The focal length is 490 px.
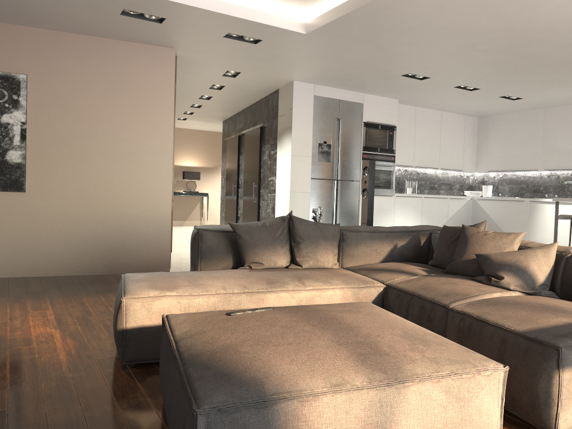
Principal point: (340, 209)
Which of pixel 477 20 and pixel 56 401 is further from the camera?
pixel 477 20

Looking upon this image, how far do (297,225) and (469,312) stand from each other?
4.68 feet

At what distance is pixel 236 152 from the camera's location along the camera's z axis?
31.6ft

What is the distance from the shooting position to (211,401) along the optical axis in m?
1.30

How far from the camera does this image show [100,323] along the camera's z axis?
3.38 m

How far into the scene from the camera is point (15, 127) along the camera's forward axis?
191 inches

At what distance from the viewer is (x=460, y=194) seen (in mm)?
9594

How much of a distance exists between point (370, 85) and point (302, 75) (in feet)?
3.42

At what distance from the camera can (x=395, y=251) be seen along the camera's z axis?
12.9 feet

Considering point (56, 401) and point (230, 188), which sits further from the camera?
point (230, 188)

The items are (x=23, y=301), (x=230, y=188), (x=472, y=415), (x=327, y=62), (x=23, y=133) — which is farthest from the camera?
(x=230, y=188)

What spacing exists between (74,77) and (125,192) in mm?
1275

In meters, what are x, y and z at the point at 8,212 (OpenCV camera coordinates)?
(-3.30, 0.03, 4.88)

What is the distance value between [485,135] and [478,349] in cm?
746

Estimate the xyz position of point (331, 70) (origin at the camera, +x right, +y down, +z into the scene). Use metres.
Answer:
(-0.11, -1.75, 6.18)

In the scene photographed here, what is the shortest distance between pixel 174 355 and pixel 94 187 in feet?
13.3

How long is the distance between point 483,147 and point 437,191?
1187 mm

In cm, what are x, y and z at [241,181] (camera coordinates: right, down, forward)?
(-187, -54, 935)

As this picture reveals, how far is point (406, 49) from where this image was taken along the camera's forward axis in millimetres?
5175

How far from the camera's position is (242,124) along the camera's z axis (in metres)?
9.36

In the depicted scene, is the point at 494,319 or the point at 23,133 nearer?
the point at 494,319

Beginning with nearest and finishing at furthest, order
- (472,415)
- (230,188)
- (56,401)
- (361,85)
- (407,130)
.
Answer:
(472,415)
(56,401)
(361,85)
(407,130)
(230,188)

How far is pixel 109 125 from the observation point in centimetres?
522
